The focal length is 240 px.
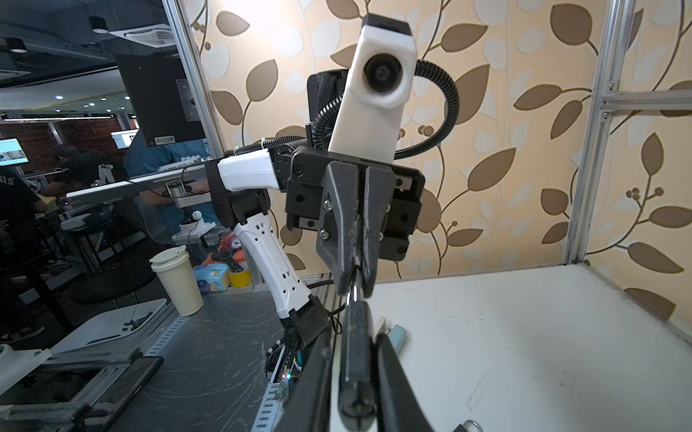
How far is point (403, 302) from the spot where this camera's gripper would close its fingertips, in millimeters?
625

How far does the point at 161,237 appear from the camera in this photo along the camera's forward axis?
147.2cm

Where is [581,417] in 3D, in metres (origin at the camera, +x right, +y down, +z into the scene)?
(0.362, 0.312, 0.388)

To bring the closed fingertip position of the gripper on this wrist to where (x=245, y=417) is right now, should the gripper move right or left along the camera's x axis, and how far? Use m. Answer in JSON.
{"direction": "left", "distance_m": 0.204}

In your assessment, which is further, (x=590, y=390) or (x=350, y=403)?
(x=590, y=390)

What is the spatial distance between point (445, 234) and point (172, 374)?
79.5 cm

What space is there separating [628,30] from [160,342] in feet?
4.478

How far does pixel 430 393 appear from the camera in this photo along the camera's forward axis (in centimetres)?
45.2

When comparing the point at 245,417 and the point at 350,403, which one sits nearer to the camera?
the point at 350,403

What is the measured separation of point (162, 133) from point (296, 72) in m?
0.456

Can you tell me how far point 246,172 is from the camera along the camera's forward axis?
1.245 ft

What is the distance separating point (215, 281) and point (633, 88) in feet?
4.088

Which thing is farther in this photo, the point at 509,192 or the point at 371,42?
the point at 509,192

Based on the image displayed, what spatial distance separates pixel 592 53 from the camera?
59.7 cm

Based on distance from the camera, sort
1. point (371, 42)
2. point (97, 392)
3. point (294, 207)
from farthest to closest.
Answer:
point (97, 392)
point (294, 207)
point (371, 42)

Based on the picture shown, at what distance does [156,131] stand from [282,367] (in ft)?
2.354

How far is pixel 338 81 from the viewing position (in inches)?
8.76

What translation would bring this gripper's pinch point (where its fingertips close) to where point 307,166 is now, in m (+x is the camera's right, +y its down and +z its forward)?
(-0.031, -0.078, 0.071)

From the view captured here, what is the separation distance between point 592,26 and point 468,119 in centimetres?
32.6

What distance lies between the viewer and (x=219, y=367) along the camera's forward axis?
1.848ft

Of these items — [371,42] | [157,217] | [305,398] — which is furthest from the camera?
[157,217]

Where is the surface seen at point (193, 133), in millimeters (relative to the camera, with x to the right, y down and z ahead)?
(-526, -234, 788)

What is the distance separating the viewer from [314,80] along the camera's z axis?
241mm

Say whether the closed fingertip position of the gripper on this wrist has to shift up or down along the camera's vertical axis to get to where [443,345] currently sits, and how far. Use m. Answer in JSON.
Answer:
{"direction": "down", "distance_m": 0.231}

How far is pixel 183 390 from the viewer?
52.4 cm

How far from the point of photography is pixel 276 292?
47.2 cm

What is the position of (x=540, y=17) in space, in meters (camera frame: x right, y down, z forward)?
(0.441, -0.431, 0.576)
